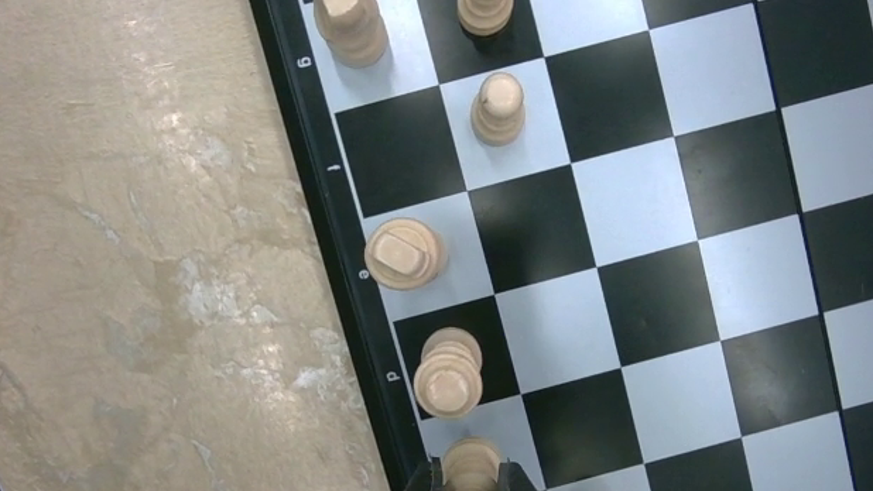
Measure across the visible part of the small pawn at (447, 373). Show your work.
Physical size ≈ 1.5 cm
Edges: (416, 373), (479, 373)
Apparent size = 479 - 416 = 63 px
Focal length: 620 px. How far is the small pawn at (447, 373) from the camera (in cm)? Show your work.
Depth = focal length · physical size / apparent size = 620 · 1.5 / 63 = 14.8 cm
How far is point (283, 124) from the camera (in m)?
0.180
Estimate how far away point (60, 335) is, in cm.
19.9
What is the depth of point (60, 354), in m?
0.200
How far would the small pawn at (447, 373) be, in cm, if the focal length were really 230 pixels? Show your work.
Depth = focal length · physical size / apparent size = 230 · 1.5 / 63 = 5.5 cm
